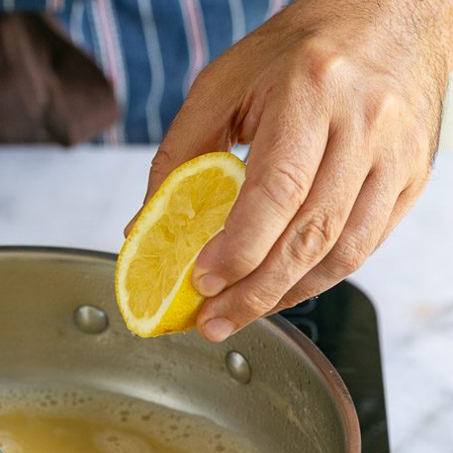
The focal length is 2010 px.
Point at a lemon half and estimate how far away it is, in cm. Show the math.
Position in the image: (174, 244)
Opposite edges: (135, 333), (216, 153)
Span in the image = √((216 − 135)² + (333 − 153)²) = 197 px
True span ≈ 7.1 cm
Distance from the camera = focal length × true span / span in the image = 2010 × 7.1 / 197 = 72.4 cm
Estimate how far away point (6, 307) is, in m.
0.841
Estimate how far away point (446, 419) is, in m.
0.826
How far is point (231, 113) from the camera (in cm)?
73.1
